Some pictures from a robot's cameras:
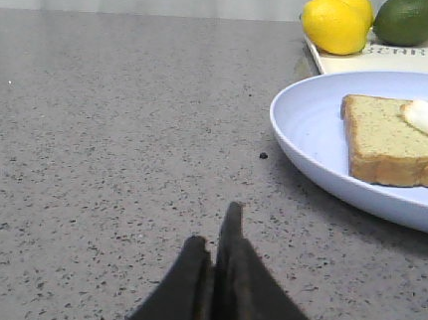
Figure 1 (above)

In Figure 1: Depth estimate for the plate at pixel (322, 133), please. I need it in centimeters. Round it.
About 36 cm.
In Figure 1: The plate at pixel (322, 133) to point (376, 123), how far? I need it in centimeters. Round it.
About 4 cm.
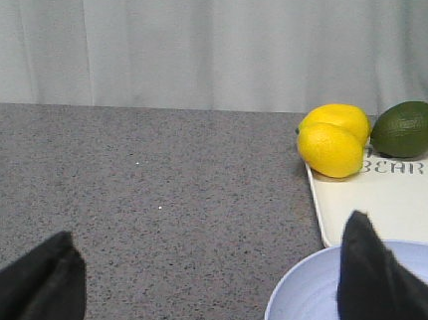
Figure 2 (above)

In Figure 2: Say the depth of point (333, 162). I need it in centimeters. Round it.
About 52 cm.
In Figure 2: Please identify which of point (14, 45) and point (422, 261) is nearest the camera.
Point (422, 261).
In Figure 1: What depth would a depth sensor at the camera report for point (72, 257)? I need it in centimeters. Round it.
About 23 cm.
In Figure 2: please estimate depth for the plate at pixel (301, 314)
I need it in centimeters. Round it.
About 36 cm.
